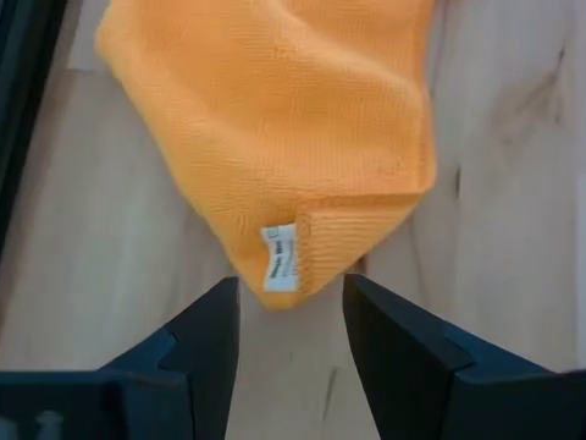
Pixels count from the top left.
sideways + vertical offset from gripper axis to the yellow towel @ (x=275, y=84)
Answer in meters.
0.002 m to the left, 0.054 m up
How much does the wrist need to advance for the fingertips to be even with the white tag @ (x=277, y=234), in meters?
0.034 m
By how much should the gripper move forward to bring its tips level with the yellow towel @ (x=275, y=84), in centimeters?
6.4 cm
